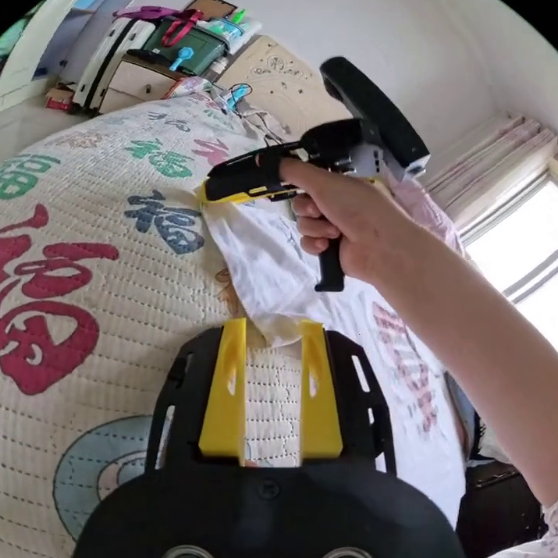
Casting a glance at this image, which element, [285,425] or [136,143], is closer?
[285,425]

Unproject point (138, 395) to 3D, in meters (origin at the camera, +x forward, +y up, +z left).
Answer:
(0.162, -0.105, 0.135)

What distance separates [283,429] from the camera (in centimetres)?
24.1

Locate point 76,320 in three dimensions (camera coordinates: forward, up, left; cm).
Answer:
(15.7, -3.1, 20.0)

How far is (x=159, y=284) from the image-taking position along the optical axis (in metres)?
0.254

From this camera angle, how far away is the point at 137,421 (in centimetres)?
14.7

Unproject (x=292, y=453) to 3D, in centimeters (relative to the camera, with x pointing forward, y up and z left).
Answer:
(22.3, -22.1, -1.9)

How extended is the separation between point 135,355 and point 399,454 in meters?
0.517

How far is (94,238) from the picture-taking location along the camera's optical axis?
0.223m

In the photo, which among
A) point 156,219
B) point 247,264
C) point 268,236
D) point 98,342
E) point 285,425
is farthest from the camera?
point 268,236

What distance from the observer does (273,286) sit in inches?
15.97

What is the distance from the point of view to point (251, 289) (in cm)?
35.8

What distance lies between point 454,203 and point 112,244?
13.093 feet

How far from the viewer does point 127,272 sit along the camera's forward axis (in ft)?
0.756

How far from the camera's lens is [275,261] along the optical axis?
465mm

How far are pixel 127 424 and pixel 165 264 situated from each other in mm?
204

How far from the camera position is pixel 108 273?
0.212m

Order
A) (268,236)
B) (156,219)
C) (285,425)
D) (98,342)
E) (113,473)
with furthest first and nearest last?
(268,236)
(156,219)
(285,425)
(98,342)
(113,473)

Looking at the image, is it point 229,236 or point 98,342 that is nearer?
point 98,342

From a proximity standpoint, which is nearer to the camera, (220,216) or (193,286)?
(193,286)

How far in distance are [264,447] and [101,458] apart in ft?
0.594

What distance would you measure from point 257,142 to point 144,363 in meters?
1.454

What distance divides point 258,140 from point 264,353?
1.485m
